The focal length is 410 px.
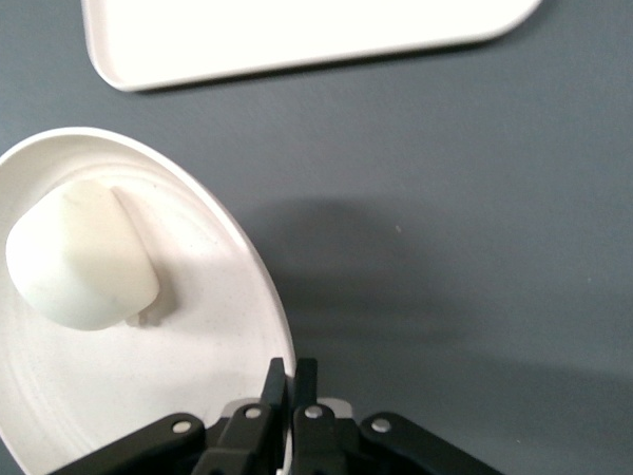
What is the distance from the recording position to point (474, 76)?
233 mm

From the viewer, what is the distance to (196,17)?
0.28 meters

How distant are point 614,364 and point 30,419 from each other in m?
0.32

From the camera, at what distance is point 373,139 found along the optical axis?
10.08 inches

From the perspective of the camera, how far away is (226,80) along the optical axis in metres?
0.28

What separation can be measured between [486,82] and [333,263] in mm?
142

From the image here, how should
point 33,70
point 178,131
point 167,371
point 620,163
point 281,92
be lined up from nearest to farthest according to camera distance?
point 167,371, point 620,163, point 281,92, point 178,131, point 33,70

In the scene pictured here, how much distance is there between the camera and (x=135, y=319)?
191 millimetres

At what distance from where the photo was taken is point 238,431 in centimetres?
11.1

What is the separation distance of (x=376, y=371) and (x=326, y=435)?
0.581 ft

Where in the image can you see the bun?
(83,254)

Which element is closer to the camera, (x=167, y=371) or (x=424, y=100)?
(x=167, y=371)

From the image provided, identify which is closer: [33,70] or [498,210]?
[498,210]

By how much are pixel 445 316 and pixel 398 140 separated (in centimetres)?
11.3

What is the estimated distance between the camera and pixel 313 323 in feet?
0.94

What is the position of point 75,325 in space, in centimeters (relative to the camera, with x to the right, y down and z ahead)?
(-10.0, 3.6, 16.6)

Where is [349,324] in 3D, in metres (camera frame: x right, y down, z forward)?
(0.023, 0.059, 0.278)

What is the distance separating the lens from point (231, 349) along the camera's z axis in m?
0.17
